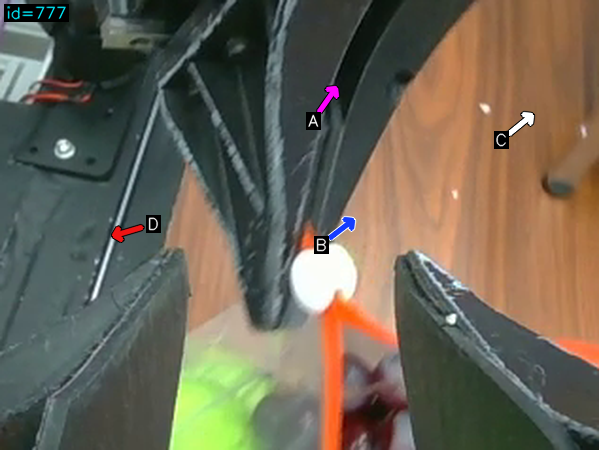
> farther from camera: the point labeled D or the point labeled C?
the point labeled C
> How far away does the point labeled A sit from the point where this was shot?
18.7 centimetres
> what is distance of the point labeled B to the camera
52.1 centimetres
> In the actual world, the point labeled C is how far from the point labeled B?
18.0 centimetres
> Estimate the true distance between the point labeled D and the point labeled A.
33.6 centimetres
